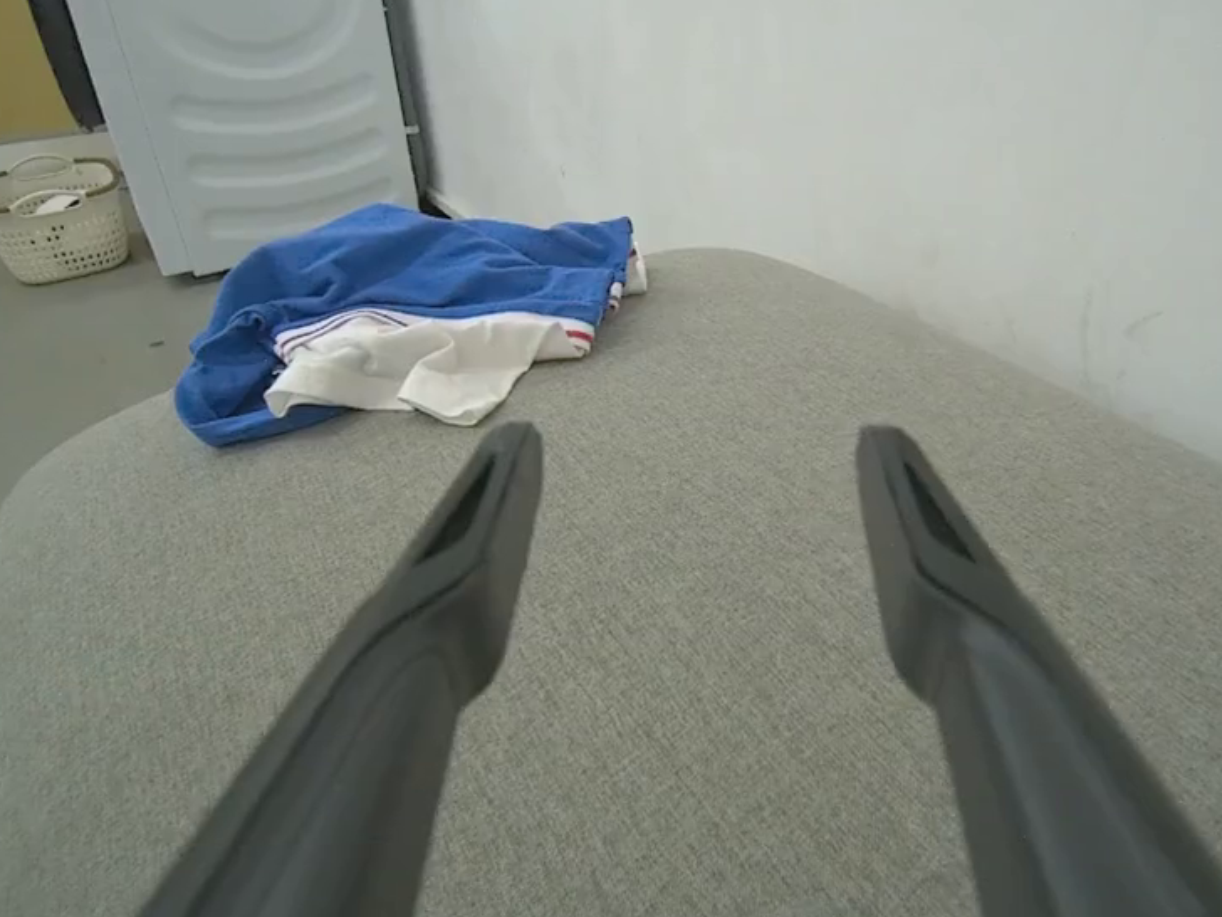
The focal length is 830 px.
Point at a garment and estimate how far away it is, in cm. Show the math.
Location: (390, 309)
Edge pixels: (200, 333), (618, 296)
Apparent span = √((618 - 200)² + (333 - 296)²) = 420 px
Actual span ≈ 22.4 cm
Depth = focal length · actual span / apparent span = 830 · 22.4 / 420 = 44.3 cm
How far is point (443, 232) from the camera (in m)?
0.489
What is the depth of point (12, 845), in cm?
24.9
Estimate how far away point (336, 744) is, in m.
0.067
